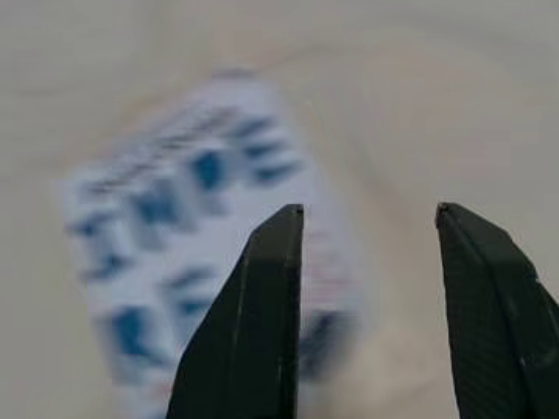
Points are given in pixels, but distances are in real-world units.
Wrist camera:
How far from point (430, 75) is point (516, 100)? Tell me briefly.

Around 2.1 in, point to point.

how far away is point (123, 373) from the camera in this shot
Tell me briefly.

13.0 in or so.

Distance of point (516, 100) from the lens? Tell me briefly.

14.4 in, roughly.

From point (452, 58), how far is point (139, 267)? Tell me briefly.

Estimated: 9.0 in.

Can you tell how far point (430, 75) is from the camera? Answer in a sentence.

The camera is 15.1 in from point (430, 75).

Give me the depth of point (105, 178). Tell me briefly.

Around 14.8 in.

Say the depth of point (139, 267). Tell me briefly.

13.7 in, roughly.

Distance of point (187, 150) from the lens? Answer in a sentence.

The camera is 14.3 in from point (187, 150).

